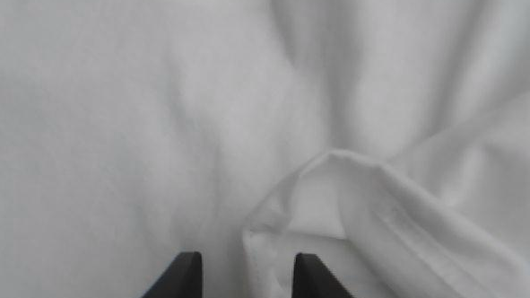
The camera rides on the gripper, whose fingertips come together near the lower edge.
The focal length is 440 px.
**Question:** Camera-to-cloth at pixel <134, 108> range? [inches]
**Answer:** Roughly 7 inches.

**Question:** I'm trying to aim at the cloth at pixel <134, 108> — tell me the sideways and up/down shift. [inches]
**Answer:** Left 2 inches and up 1 inch.

